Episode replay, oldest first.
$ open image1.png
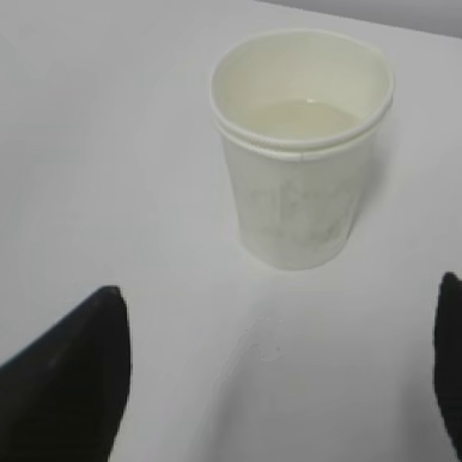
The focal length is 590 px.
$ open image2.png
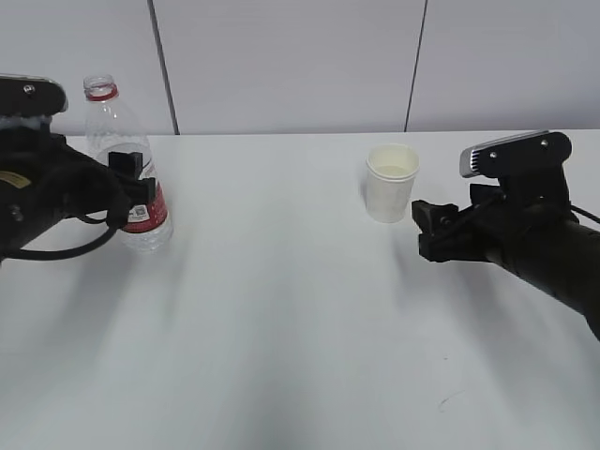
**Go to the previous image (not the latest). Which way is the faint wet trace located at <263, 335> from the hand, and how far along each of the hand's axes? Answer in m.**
left 0.007 m, down 0.085 m, forward 0.106 m

